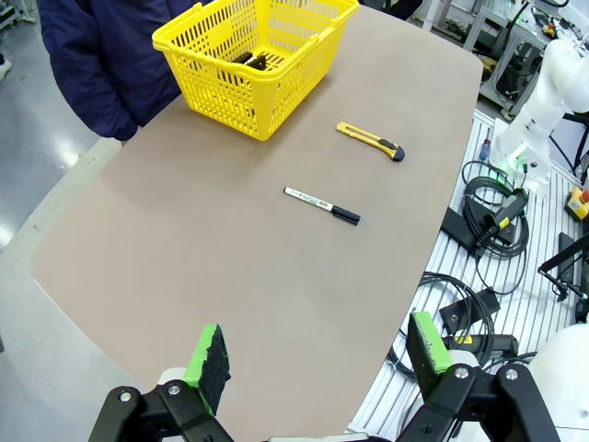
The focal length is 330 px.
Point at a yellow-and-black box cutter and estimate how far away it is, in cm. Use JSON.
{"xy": [370, 140], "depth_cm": 62.6}
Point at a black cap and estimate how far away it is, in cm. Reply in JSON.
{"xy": [346, 215], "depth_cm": 54.6}
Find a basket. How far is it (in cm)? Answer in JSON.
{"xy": [230, 97], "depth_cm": 51.8}
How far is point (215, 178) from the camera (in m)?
0.570
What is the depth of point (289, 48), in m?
0.724
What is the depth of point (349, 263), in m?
0.515
